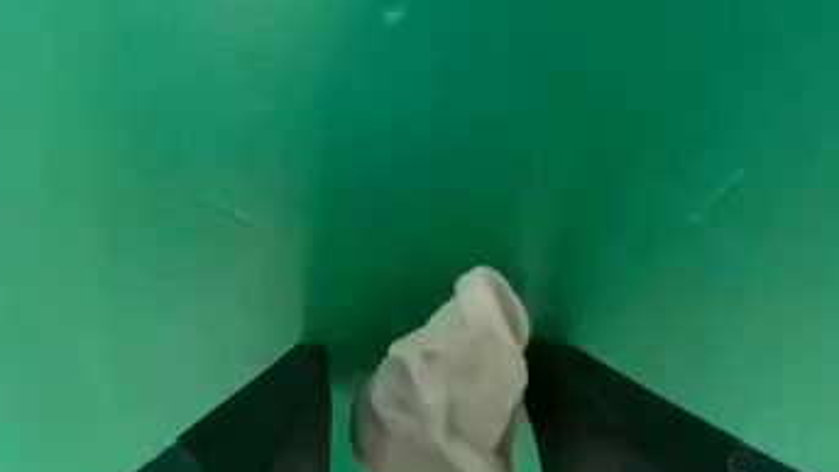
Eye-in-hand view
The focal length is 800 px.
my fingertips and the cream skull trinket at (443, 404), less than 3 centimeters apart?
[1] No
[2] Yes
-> 2
